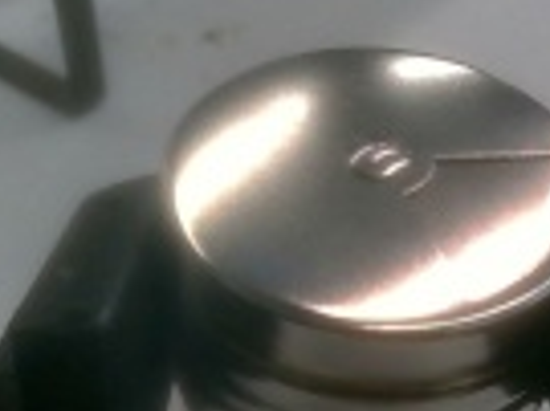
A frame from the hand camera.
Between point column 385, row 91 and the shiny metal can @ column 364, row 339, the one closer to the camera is the shiny metal can @ column 364, row 339.
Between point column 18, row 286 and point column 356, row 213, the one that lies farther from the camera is point column 18, row 286.
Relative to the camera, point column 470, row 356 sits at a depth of 73 millimeters.
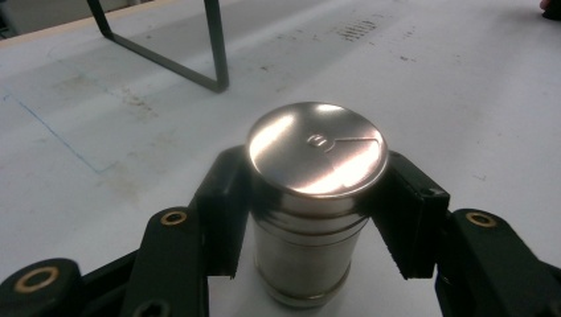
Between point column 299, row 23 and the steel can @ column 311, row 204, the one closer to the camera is the steel can @ column 311, row 204.
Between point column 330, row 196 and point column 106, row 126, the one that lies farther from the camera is point column 106, row 126.
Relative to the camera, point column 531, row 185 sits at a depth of 176 millimeters.
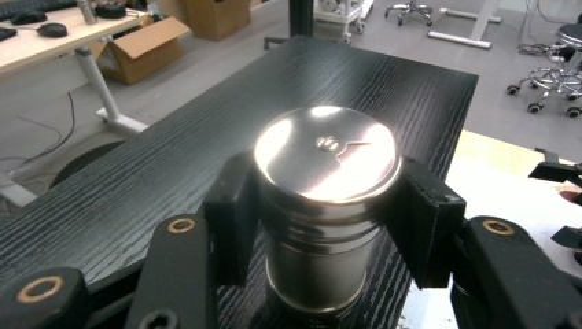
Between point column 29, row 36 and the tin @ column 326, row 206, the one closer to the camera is the tin @ column 326, row 206.
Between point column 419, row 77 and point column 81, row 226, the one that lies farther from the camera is point column 419, row 77.
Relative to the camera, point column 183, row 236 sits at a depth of 67 millimeters.
